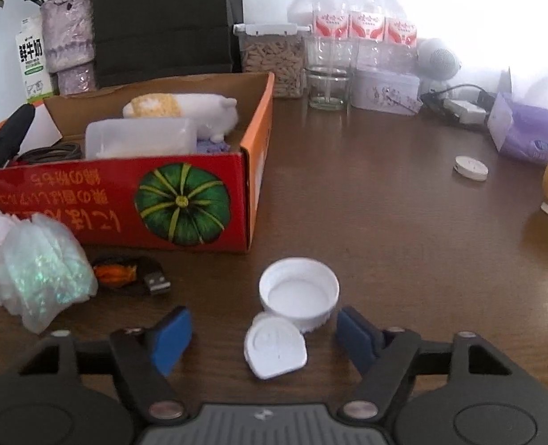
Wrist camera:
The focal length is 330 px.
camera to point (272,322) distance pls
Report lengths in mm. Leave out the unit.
151
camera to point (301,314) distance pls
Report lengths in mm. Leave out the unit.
157
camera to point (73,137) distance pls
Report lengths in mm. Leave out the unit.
399
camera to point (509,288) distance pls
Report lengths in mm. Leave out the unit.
184
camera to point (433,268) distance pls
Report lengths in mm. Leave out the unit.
202
